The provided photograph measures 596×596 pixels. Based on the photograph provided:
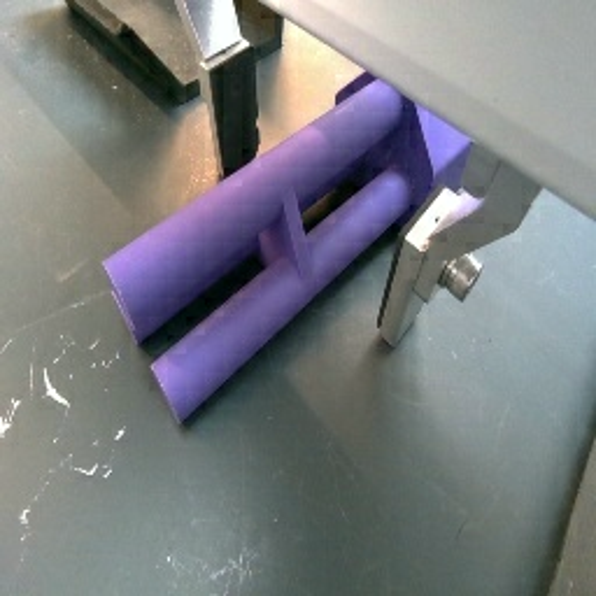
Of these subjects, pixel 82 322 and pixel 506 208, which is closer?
pixel 506 208

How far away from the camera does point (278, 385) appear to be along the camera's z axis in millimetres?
120

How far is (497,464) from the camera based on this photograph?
113 millimetres

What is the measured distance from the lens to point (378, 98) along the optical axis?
0.420 ft

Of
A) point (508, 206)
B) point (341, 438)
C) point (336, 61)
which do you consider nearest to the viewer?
point (508, 206)

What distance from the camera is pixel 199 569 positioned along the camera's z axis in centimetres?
9.4

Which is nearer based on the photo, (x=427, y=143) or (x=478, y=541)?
(x=478, y=541)

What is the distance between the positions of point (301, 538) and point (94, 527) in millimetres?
56

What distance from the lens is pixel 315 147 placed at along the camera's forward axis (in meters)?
0.12

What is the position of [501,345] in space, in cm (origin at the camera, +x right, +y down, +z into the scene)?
(7.8, 1.3, 13.4)

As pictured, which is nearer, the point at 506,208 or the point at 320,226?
the point at 506,208

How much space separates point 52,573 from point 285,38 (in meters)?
0.24

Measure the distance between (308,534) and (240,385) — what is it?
0.130ft

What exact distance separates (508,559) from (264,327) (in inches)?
3.36

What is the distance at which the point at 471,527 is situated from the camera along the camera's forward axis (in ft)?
0.34

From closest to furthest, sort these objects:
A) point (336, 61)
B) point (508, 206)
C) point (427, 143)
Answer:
point (508, 206)
point (427, 143)
point (336, 61)

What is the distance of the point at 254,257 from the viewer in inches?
5.69

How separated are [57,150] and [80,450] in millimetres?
115

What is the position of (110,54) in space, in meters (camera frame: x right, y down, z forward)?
(-0.105, -0.107, 0.210)

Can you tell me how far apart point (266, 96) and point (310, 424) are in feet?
0.47

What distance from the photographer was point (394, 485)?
0.353 ft

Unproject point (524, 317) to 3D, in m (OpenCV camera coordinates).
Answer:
(0.092, 0.006, 0.141)

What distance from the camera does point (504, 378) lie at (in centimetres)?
12.8
